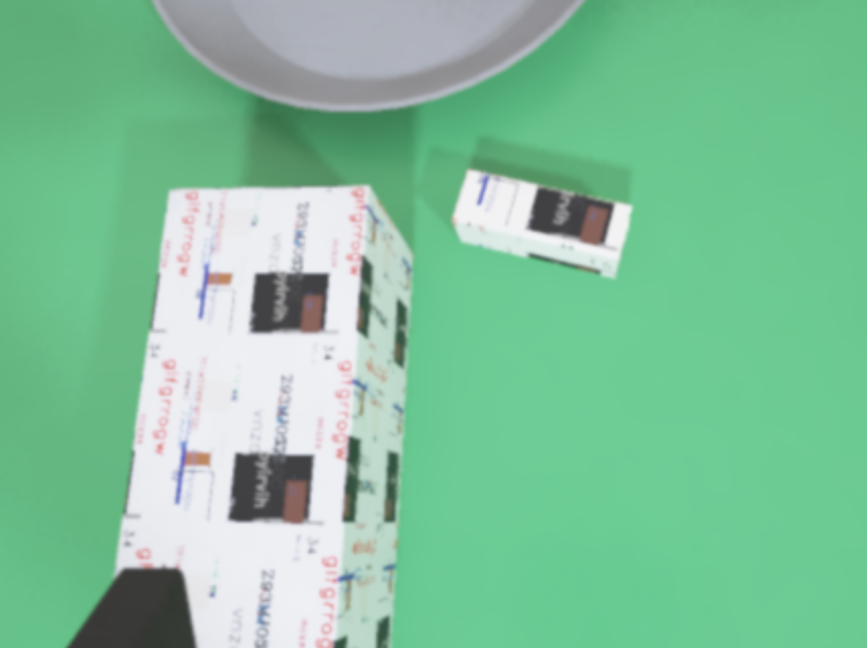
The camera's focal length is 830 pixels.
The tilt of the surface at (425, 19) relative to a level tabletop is 0 deg.
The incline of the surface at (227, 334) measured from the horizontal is 0 deg.
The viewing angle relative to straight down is 17 deg.
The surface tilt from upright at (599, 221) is 90 deg.
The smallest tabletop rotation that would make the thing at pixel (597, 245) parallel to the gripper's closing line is 17 deg.
